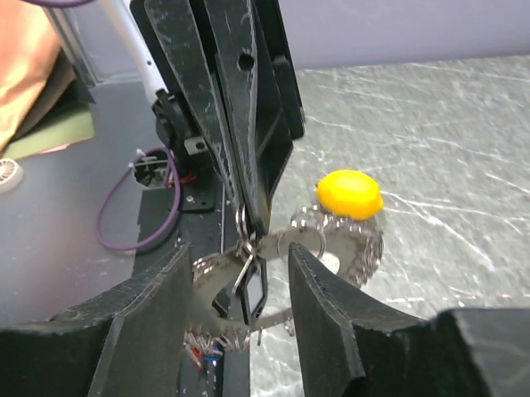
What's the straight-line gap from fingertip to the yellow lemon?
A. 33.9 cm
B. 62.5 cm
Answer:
A. 33.9 cm
